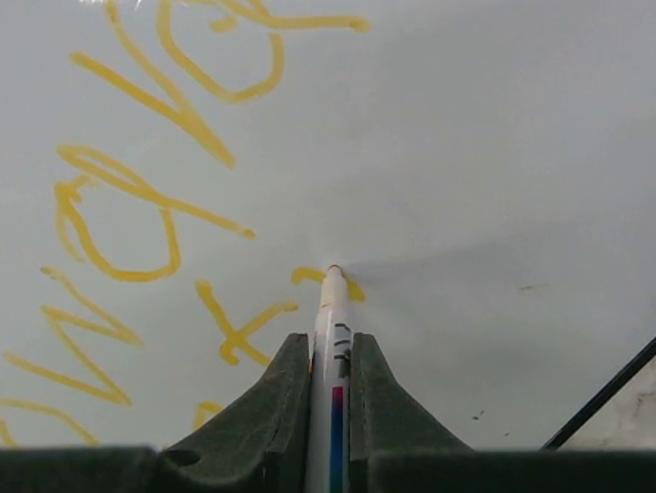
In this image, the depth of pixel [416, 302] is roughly 19 cm.
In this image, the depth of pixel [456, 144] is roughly 17 cm.
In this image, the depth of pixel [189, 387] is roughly 20 cm.
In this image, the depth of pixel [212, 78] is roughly 17 cm.
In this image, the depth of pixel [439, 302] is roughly 19 cm.
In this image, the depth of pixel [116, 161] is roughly 17 cm.
